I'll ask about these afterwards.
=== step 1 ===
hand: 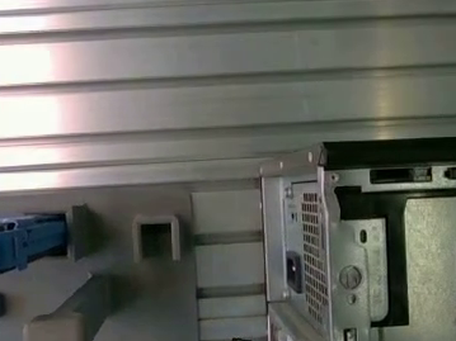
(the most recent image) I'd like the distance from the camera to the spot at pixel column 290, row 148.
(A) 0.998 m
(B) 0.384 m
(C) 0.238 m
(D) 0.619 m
B
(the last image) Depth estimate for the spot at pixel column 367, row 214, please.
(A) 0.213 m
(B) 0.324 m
A
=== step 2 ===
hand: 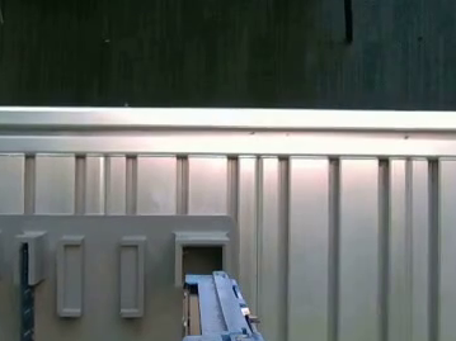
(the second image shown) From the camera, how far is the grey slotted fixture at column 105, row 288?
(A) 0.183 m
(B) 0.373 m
B
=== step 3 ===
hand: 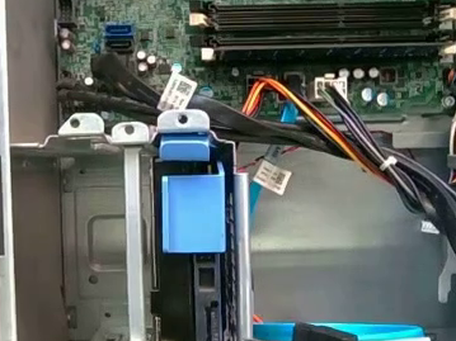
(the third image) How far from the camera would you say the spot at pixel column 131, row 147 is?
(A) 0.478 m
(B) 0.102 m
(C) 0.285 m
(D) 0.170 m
D
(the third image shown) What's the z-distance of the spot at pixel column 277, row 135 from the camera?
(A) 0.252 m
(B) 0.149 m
A
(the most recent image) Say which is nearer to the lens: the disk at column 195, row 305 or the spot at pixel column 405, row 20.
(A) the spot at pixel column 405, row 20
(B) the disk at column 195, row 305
B
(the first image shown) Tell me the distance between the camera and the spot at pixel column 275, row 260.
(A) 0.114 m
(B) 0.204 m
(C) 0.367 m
C
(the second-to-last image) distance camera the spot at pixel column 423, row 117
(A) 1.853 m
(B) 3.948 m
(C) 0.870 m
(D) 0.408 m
D
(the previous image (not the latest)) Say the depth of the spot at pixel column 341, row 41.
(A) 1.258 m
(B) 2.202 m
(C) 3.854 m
A
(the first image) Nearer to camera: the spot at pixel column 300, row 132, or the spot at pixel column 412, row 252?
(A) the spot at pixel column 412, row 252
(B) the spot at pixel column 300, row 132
A
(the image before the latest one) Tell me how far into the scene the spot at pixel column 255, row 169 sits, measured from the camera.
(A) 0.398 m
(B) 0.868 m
A
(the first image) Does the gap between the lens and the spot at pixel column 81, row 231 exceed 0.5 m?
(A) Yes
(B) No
B
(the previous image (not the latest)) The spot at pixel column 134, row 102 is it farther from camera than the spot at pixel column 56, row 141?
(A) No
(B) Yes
B
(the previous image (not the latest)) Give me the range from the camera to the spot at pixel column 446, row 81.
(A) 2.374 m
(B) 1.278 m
B
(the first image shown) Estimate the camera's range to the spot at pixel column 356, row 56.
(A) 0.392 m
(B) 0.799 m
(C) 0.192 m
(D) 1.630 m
A
